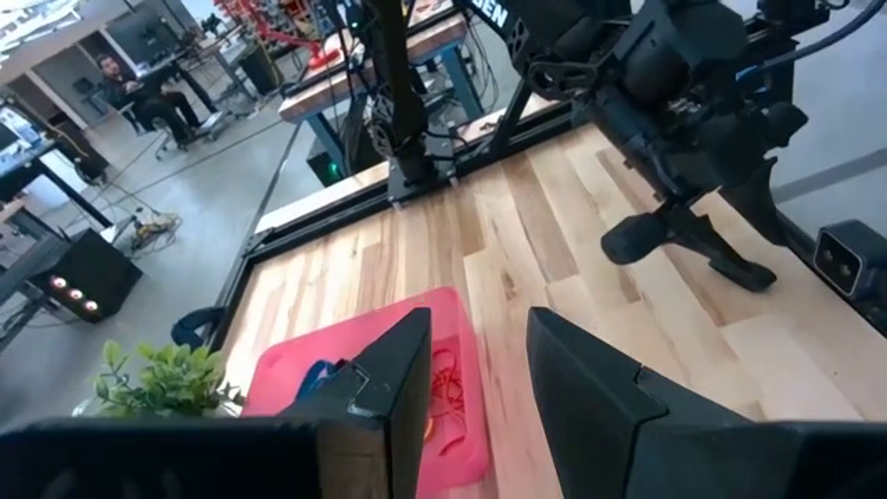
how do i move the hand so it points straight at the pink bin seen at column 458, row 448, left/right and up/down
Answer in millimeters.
1 mm left, then 252 mm down
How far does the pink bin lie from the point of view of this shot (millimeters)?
409 mm
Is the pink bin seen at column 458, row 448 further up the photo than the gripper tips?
no
